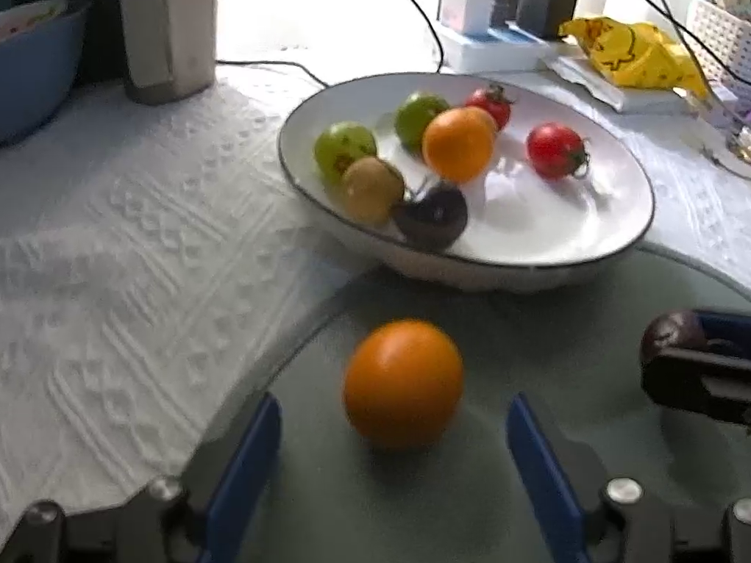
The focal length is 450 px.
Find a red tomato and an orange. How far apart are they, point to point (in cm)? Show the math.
Red tomato: pixel (559, 153), depth ≈ 20.9 cm
Orange: pixel (403, 376), depth ≈ 11.3 cm
Difference in the image plane ≈ 12.2 cm
Depth difference = 20.9 - 11.3 = 9.6 cm
Total distance = sqrt(difference in the image plane^2 + depth difference^2) = sqrt(12.2^2 + 9.6^2) = 15.5 cm
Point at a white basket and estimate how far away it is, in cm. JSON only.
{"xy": [706, 18], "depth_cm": 33.0}
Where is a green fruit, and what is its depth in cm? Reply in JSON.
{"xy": [342, 144], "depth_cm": 18.6}
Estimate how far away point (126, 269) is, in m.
0.167
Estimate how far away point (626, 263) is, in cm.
19.5
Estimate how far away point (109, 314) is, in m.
0.151
